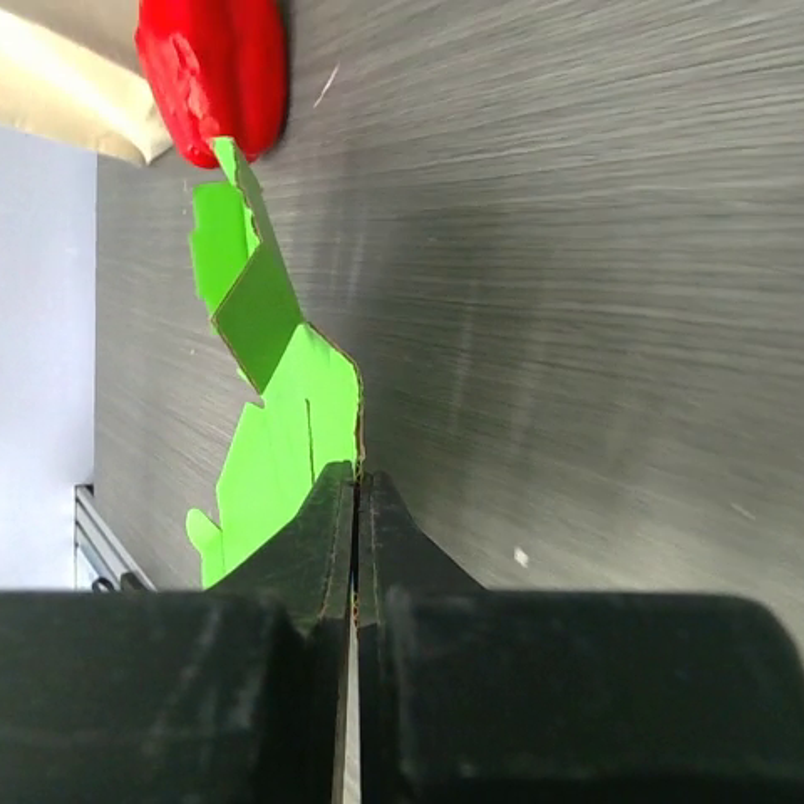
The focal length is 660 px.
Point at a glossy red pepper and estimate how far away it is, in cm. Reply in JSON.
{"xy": [211, 54], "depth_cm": 32.3}
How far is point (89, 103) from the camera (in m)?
0.44
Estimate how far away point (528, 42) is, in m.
0.23
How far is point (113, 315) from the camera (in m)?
0.63
